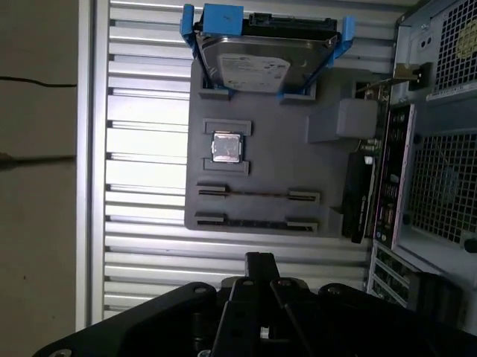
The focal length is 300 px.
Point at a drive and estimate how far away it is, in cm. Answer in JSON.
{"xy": [261, 67], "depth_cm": 25.4}
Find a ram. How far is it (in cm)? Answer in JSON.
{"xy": [258, 193], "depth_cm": 35.7}
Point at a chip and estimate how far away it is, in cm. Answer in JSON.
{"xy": [227, 147], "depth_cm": 34.2}
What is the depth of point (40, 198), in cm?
117.9
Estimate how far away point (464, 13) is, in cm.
26.1
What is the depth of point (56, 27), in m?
1.124
